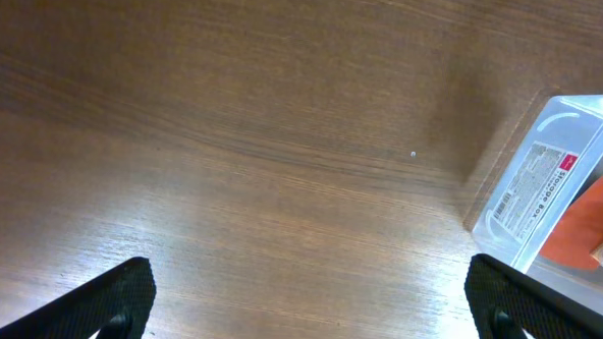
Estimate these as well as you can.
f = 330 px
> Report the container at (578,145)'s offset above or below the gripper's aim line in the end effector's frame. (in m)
Down 0.028 meters
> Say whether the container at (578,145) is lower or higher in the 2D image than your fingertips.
Higher
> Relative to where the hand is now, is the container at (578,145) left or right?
Right
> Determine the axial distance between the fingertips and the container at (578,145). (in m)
Around 0.155 meters
